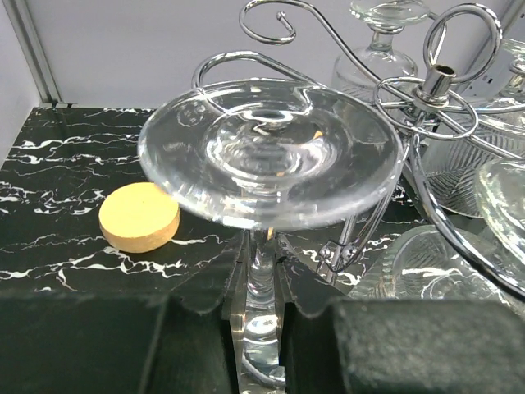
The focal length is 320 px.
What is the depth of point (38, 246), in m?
0.429
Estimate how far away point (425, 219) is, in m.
0.576
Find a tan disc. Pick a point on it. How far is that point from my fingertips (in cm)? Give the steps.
Where the fingertips would meet: pixel (259, 241), depth ≈ 14.9 cm
Tan disc: pixel (139, 217), depth ≈ 44.0 cm
Ahead = object depth - fingertip depth = 44.0 - 14.9 = 29.1 cm
Right of the fingertips ≈ -16.9 cm
Down from the fingertips ≈ 0.4 cm
Distance = sqrt(ahead^2 + right^2 + down^2) = sqrt(29.1^2 + (-16.9)^2 + 0.4^2) = 33.7 cm
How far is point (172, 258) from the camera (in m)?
0.447
